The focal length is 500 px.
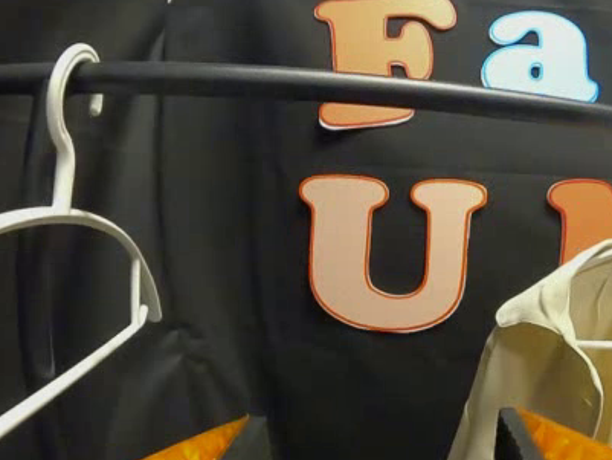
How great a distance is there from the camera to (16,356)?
541mm

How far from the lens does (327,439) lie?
36.64 inches

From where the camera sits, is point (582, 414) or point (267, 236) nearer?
point (582, 414)

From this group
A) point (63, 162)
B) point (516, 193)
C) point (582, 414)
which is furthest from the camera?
point (516, 193)

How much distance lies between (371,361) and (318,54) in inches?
26.78

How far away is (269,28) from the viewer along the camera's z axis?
92.4cm

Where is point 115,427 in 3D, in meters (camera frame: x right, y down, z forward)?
(-0.348, 0.395, 0.757)

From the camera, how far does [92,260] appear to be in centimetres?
71.2

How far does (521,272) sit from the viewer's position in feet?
2.603

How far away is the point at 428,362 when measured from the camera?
85.8cm

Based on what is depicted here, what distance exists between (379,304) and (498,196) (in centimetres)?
30.9

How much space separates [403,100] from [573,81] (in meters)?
0.750

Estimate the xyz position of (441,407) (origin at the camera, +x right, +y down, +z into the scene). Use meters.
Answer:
(0.246, 0.390, 0.854)

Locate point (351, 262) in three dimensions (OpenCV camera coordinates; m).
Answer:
(0.082, 0.067, 0.885)

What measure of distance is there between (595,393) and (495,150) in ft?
2.079

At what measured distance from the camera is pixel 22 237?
226 millimetres

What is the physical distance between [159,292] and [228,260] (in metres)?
0.152

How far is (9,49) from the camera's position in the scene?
50.0 centimetres

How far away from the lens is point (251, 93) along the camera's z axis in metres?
0.233

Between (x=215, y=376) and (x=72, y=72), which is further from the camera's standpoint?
(x=215, y=376)

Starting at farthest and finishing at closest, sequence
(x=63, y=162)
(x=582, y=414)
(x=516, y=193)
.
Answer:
(x=516, y=193), (x=582, y=414), (x=63, y=162)

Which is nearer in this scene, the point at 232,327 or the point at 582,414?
the point at 582,414

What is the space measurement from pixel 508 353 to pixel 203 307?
67.6cm
